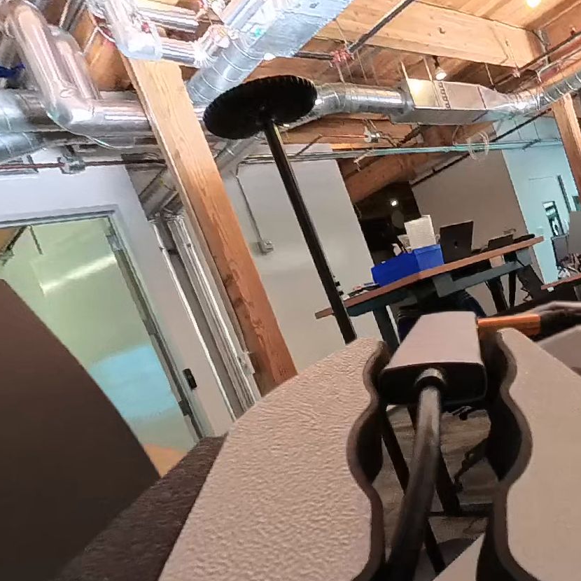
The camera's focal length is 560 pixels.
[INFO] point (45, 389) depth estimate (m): 0.49
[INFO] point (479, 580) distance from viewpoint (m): 0.08
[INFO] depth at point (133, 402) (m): 4.75
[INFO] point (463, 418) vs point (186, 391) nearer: point (463, 418)
